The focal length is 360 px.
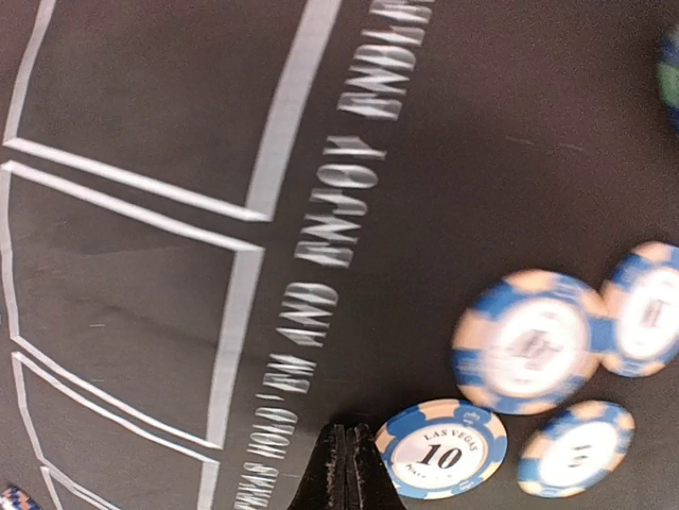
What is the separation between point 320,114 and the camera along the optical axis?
0.239 feet

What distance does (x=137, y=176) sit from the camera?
0.261 ft

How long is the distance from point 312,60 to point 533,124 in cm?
5.0

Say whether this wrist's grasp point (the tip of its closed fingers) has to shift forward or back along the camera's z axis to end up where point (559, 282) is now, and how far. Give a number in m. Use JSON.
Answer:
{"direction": "back", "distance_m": 0.018}

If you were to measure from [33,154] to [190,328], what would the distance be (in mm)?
75

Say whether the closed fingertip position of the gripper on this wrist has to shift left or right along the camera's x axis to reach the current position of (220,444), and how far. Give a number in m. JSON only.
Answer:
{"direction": "left", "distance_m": 0.039}

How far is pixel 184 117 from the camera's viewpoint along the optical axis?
0.247 ft

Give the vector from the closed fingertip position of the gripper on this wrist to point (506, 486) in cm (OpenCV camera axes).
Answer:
(5.3, 2.4, 0.0)

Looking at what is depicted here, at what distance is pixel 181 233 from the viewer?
8.2 cm

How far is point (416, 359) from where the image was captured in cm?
8.5

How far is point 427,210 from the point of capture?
7.6 cm

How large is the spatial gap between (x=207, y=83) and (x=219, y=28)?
0.014 meters

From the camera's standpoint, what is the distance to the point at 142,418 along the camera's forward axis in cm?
9.9

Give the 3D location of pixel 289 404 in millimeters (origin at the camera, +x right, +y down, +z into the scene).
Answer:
(-14, 40, 91)

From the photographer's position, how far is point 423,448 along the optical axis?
87 millimetres

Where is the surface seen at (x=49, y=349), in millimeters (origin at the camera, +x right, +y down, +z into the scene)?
(-105, 34, 98)

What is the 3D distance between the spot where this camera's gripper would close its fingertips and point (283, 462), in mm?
22

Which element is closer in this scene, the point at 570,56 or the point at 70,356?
the point at 570,56

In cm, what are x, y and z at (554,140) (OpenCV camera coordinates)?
(4.8, -2.5, 6.9)

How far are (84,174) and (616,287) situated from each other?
0.145m

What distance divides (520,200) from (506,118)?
0.060ft

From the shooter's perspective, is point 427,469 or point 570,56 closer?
point 570,56

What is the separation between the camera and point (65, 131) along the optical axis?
3.08 inches
